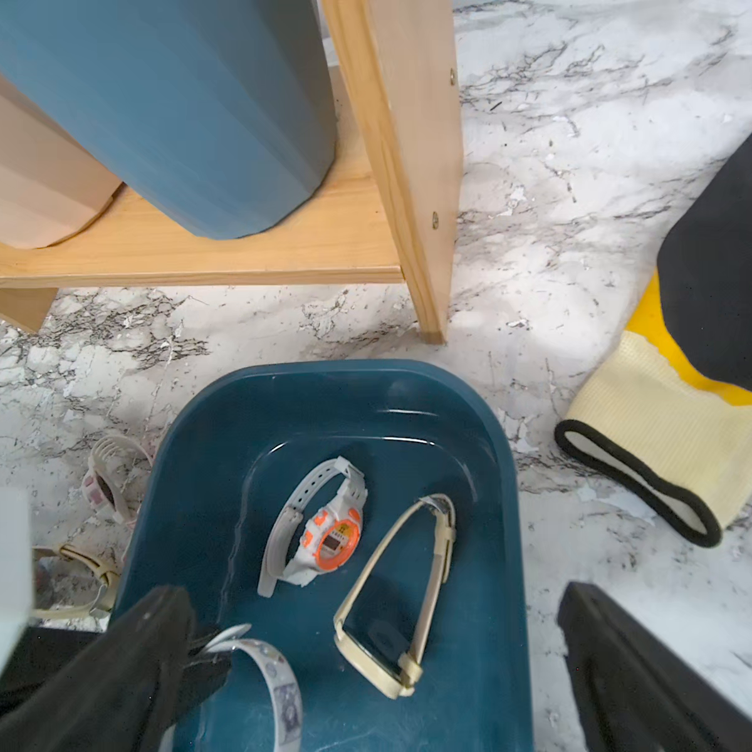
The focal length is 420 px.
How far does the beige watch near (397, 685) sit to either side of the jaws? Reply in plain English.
Probably 1.5 centimeters to the right.

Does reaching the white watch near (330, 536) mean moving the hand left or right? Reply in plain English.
Left, judging by the image.

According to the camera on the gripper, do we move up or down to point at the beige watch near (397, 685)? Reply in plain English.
Down from the camera's view.

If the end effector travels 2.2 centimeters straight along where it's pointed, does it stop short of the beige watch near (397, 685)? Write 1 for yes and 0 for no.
1

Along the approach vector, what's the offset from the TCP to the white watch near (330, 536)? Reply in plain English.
About 8.5 centimeters.

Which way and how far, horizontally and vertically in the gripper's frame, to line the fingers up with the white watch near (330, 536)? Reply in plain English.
It's 1.6 centimeters to the left and 6.8 centimeters down in the gripper's frame.

